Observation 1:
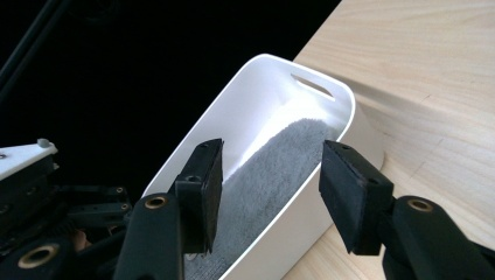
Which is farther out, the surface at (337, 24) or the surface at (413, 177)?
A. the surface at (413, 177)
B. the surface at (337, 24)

B

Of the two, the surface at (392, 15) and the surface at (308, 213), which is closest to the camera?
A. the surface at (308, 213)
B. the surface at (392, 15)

A

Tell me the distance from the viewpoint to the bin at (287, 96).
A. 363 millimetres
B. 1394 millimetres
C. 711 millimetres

A

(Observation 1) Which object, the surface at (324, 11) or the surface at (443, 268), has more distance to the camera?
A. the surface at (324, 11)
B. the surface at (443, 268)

A

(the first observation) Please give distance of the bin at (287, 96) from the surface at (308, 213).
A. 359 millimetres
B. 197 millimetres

B

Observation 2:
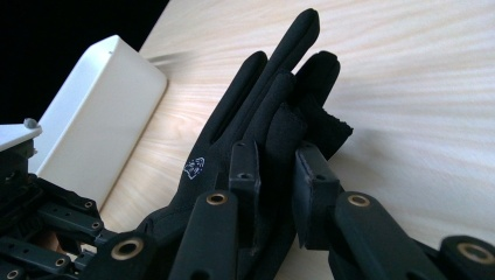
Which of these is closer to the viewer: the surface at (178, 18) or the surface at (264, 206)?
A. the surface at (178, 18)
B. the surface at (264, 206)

B

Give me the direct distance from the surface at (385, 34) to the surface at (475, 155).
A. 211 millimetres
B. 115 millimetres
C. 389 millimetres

B

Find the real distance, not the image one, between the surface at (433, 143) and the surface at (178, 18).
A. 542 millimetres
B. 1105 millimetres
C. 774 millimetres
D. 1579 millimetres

A

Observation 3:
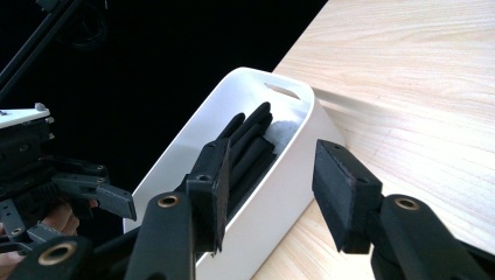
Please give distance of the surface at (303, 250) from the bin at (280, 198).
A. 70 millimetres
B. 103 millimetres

A

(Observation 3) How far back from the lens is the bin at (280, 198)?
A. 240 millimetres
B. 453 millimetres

A

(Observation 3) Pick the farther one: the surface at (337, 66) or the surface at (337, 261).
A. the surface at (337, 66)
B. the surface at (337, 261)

A

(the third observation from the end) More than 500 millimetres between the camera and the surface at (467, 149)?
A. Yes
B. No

B

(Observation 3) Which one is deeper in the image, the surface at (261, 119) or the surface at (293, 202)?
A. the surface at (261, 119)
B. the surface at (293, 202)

A

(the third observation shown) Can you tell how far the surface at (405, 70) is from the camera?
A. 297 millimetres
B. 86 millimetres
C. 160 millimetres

A

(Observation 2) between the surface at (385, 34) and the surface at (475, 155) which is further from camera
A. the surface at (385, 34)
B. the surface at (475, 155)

A

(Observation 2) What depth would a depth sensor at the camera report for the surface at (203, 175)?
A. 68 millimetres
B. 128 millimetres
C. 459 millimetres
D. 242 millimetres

B

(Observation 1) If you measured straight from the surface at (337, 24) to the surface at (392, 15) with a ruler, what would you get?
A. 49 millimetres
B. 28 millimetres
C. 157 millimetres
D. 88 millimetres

D

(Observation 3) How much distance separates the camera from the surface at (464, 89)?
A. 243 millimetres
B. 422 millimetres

A

